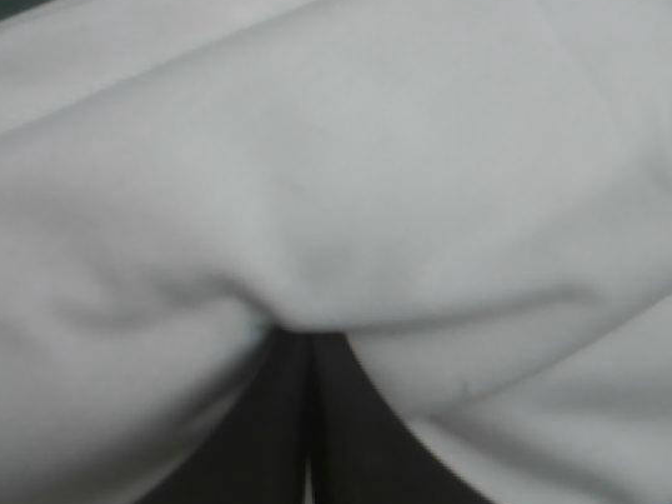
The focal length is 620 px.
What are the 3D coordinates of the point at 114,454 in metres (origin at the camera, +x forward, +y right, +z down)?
(0.110, -0.039, 0.035)

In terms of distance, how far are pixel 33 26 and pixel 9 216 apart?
0.107ft

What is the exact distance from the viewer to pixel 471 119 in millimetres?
117

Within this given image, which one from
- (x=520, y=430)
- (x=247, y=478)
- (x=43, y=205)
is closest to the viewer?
(x=247, y=478)

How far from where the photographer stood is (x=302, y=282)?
4.36 inches

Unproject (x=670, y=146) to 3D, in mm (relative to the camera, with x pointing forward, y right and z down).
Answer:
(127, 67, -21)

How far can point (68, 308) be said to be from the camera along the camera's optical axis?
0.104 m

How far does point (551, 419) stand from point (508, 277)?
3.7 cm

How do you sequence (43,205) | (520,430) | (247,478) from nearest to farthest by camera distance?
(247,478)
(43,205)
(520,430)

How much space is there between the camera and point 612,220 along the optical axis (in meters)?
0.124

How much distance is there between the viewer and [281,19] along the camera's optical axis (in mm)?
113

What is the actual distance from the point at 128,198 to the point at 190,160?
0.012m

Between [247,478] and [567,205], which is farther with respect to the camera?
[567,205]

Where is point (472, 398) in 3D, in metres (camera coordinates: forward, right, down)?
(0.127, 0.027, 0.029)

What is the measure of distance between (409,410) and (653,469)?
0.058m

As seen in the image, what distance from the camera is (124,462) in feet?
0.368

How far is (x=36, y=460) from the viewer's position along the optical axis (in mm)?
106

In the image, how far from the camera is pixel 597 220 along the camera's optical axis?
0.123 meters

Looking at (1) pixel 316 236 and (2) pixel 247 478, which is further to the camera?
(1) pixel 316 236

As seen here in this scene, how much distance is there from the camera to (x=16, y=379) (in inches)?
4.00

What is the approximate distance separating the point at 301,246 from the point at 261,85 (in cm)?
3.0

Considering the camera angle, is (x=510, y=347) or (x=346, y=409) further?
(x=510, y=347)

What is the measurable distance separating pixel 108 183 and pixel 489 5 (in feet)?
0.263
